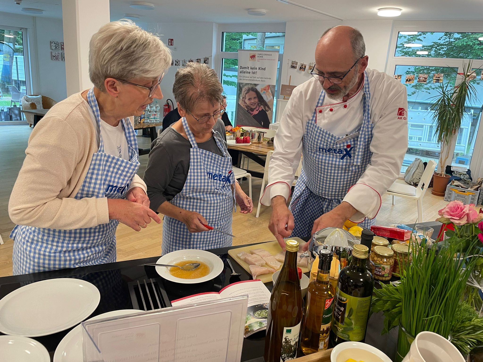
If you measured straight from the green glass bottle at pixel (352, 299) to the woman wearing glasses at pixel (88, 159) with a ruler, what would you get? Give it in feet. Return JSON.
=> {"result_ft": 2.9}
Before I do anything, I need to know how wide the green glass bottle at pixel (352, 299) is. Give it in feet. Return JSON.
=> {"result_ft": 0.3}
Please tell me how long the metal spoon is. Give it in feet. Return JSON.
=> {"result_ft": 0.6}
